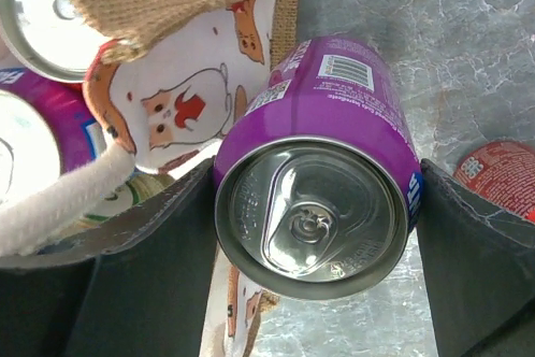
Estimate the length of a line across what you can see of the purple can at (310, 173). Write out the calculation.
Real span ≈ 5.9 cm
Endpoints: (216, 203), (410, 142)
Span in pixels = √((410 − 216)² + (203 − 142)²) = 203 px
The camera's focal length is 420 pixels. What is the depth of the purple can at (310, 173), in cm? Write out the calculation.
Distance from the camera = focal length × real span ÷ span in pixels = 420 × 5.9 ÷ 203 = 12.2 cm
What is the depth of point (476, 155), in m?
0.241
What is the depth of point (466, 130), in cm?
25.6
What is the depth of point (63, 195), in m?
0.106
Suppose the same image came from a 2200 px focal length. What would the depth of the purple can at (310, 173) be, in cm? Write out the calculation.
Distance from the camera = focal length × real span ÷ span in pixels = 2200 × 5.9 ÷ 203 = 63.9 cm
